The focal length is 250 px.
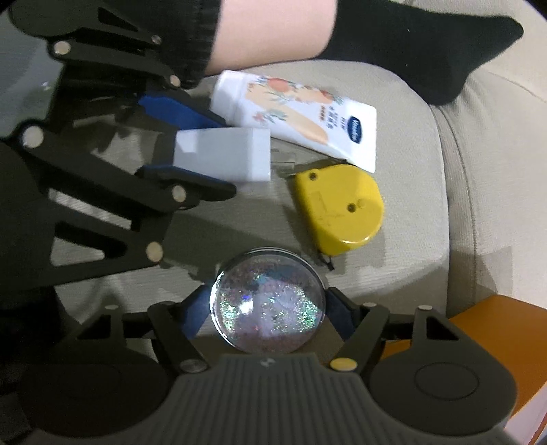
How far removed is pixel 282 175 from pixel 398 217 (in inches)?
3.72

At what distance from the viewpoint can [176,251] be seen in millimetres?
171

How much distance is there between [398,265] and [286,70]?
17.6 centimetres

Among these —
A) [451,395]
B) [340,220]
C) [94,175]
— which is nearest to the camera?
[451,395]

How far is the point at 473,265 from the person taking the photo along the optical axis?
0.640 ft

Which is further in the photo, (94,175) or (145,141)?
(145,141)

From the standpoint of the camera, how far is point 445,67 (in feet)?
0.524

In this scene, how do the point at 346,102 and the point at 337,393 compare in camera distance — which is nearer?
the point at 337,393

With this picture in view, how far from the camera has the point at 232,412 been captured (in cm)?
4.2

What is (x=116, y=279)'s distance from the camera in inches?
6.70

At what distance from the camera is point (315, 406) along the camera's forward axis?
0.144 ft

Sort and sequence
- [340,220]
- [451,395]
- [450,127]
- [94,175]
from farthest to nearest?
1. [450,127]
2. [340,220]
3. [94,175]
4. [451,395]

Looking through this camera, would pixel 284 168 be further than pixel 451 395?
Yes

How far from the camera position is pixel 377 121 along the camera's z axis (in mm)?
183

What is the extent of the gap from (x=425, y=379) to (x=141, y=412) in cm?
6.4

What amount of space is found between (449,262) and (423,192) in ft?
0.221

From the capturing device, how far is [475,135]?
0.196 meters

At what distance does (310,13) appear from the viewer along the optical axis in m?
0.124

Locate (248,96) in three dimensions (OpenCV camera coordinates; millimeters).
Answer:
(-11, -88, 149)

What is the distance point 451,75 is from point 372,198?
0.164 m

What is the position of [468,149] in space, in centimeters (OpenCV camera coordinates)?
(20.6, -8.9, 19.7)

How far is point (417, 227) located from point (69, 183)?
22.1 cm

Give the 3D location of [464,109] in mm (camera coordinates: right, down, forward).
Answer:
(211, -135, 194)
